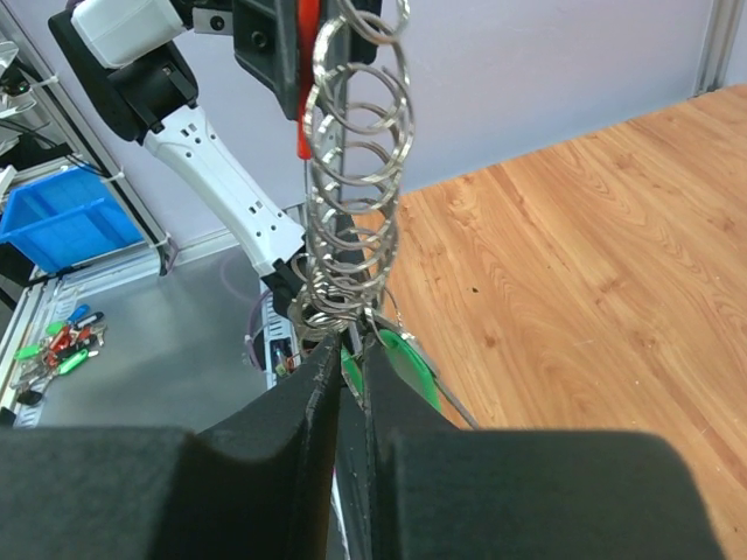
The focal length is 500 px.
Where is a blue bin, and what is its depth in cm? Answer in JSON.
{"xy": [68, 224], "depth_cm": 88.3}
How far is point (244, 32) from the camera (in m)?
0.201
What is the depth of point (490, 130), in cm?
87.7
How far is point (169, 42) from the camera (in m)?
0.496
